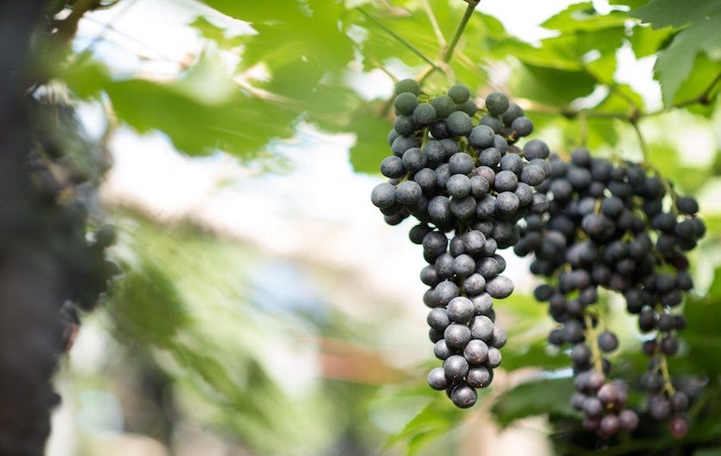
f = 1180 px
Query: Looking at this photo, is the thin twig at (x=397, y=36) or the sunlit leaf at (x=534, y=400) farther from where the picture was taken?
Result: the sunlit leaf
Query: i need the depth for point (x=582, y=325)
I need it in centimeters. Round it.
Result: roughly 89 centimeters
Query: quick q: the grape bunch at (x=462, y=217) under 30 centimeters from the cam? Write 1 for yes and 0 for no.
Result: 0
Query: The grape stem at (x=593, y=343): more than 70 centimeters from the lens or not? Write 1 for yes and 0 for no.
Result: 1
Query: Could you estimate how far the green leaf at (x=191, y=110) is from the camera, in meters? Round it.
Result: roughly 0.70 meters
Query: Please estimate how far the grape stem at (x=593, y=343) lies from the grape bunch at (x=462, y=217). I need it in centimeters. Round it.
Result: roughly 21 centimeters
